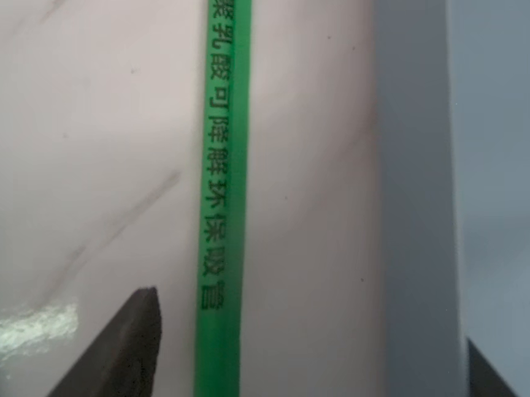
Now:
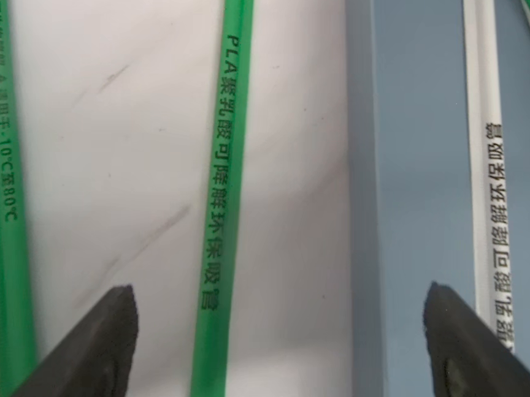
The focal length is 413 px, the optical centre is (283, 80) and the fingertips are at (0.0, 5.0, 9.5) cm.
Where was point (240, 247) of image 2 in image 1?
[249, 225]
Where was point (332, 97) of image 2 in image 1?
[366, 21]
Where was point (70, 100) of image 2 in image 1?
[1, 33]
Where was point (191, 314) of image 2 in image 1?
[188, 315]
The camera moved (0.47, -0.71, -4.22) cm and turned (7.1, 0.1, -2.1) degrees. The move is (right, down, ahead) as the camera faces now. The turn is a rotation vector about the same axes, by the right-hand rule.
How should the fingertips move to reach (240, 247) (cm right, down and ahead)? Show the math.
Match in image 1: (249, 225)
Lens distortion: small, but non-square pixels can throw off triangulation
Depth by eye: about 14.5 cm
Right of the camera: about -1.5 cm
Down from the camera: about 5.5 cm
Offset = (right, down, depth) - fingertips = (-1.5, 5.5, 14.5) - (0.0, 5.0, 9.5) = (-1.5, 0.5, 5.0) cm
Would the fingertips close on that exact spot? no
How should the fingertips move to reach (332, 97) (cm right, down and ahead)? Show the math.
Match in image 1: (366, 21)
Lens distortion: small
Corrected for the turn = (366, 21) rotated by (-7.1, -0.1, 2.1) degrees = (366, 76)
Shift in x = 366 - 332 = 34 px
Pixels from centre = 366 - 283 = 83 px
Depth = (focal length * move right - pixels from centre * move ahead) / shift = (413 * 0.47 - 83 * (-4.22)) / 34 = (194.11 - (-350.26)) / 34 = 544.37 / 34 = 16.0 cm
Right of the camera = (x - centre x) * depth / focal length = (332 - 283) * 16.0 / 413 = 1.9 cm
Down from the camera = (y - centre y) * depth / focal length = (97 - 80) * 16.0 / 413 = 0.7 cm
Offset = (right, down, depth) - fingertips = (1.9, 0.7, 16.0) - (0.0, 5.0, 9.5) = (1.9, -4.3, 6.5) cm
Would the fingertips close on that exact spot? no
